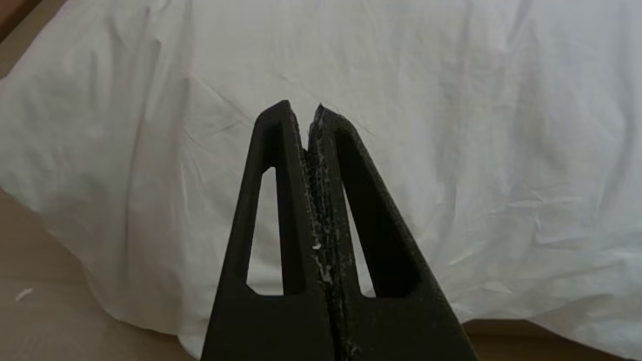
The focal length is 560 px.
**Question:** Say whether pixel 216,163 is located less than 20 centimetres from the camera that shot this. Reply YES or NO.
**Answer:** NO

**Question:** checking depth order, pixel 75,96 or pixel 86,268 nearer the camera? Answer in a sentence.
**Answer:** That would be pixel 75,96.

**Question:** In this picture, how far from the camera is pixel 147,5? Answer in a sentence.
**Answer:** It's about 55.7 centimetres away.

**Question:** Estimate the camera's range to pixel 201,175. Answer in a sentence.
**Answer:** It's 56.6 centimetres away.

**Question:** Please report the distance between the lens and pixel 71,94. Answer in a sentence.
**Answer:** I'd estimate 59.5 centimetres.

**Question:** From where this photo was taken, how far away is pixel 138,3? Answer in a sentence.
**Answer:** It's roughly 56.2 centimetres from the lens.

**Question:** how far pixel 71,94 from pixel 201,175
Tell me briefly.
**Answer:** Looks like 18.1 centimetres.

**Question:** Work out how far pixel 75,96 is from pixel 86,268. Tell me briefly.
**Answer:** 26.7 centimetres

